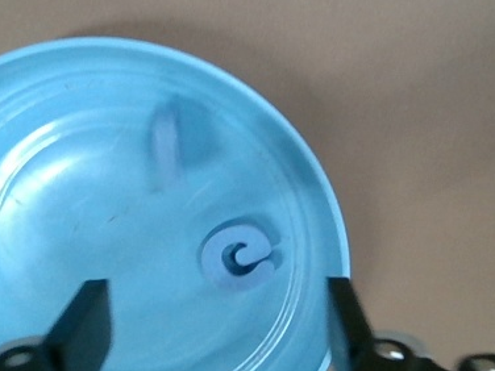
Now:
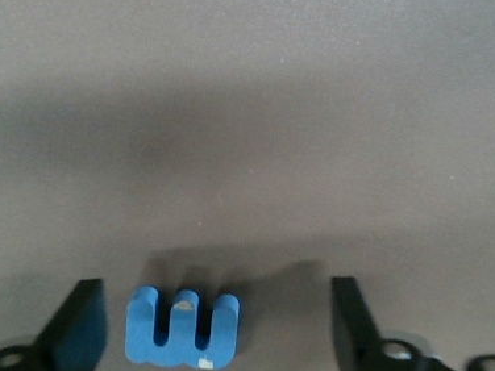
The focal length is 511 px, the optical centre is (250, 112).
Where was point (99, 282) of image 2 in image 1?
on the gripper
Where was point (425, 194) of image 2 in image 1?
out of view
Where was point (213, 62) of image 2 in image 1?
out of view
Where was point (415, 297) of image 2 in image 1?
out of view
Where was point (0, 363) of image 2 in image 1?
on the gripper
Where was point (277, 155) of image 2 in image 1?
out of view
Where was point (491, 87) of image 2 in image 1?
out of view
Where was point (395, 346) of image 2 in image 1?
on the gripper
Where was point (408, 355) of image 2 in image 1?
on the gripper
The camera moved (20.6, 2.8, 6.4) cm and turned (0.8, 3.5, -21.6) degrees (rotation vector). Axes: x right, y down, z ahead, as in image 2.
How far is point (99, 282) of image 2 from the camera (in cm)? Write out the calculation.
Same point in image 1: it moves with the camera, so can't triangulate
Estimated depth ≈ 15.3 cm
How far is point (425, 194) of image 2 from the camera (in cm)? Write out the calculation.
Same point in image 1: out of view, so can't triangulate
Estimated depth ≈ 16.3 cm
